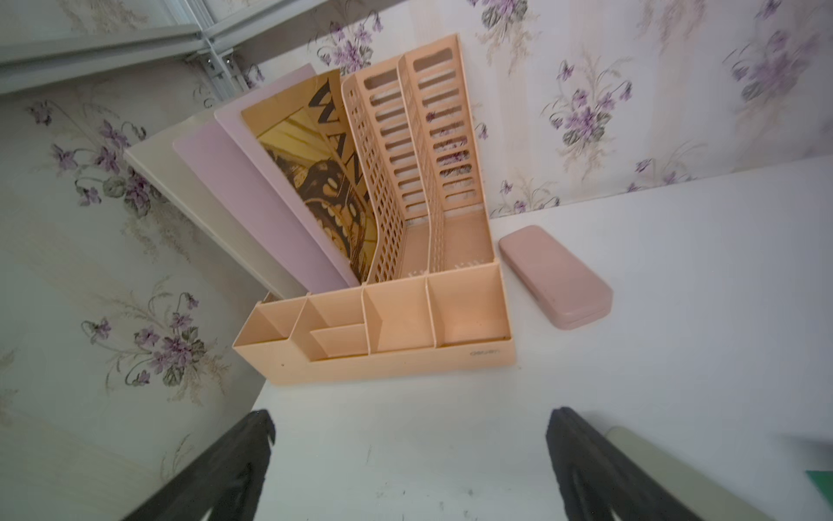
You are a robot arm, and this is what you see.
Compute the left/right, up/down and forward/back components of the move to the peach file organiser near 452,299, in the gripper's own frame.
47 mm right / 106 mm down / 218 mm forward.
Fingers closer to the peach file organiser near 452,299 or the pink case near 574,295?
The peach file organiser.
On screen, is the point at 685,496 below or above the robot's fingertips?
Below.
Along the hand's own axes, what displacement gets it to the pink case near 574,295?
185 mm right / 99 mm down / 215 mm forward.
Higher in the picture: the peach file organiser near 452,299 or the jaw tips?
The peach file organiser near 452,299.
